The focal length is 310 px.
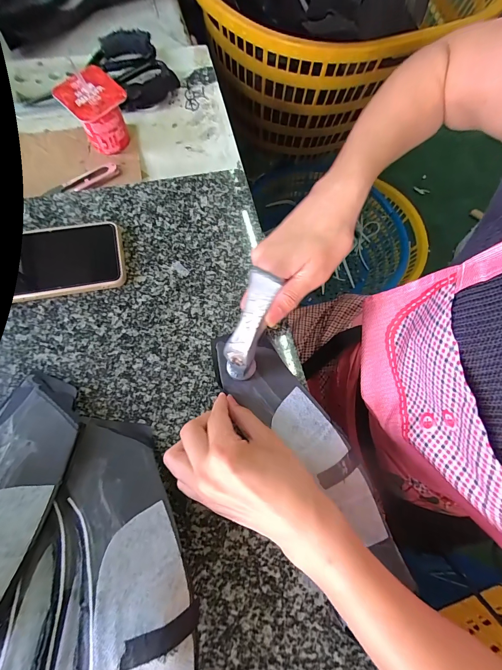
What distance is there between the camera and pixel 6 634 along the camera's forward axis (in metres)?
0.191

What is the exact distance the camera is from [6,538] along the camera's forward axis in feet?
0.692

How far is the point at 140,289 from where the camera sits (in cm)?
34.1

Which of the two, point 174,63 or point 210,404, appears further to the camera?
point 174,63

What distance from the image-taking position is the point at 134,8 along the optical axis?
1.699 ft

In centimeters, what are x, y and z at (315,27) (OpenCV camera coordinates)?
(9.9, -46.9, 47.6)

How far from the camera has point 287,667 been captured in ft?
0.861

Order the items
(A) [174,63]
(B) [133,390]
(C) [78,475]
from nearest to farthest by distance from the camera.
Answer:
(C) [78,475], (B) [133,390], (A) [174,63]

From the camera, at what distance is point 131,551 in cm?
22.8

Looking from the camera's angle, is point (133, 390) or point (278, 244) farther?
point (133, 390)

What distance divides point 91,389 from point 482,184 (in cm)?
168.2

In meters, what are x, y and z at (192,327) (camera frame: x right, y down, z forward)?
(-0.063, -0.008, 0.335)

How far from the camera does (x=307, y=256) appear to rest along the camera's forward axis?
0.261 meters

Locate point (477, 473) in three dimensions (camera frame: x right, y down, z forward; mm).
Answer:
(165, 101, 227)

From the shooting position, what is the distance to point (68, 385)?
304 millimetres

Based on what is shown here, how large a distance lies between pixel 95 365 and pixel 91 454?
0.087 m

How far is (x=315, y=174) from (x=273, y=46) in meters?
0.548

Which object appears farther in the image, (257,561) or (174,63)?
(174,63)

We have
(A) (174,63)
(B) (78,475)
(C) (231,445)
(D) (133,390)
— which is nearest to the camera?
(C) (231,445)

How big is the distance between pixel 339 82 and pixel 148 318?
1.820 feet

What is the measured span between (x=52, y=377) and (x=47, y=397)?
0.084ft

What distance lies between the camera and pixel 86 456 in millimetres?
269

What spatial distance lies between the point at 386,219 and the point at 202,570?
3.664 ft
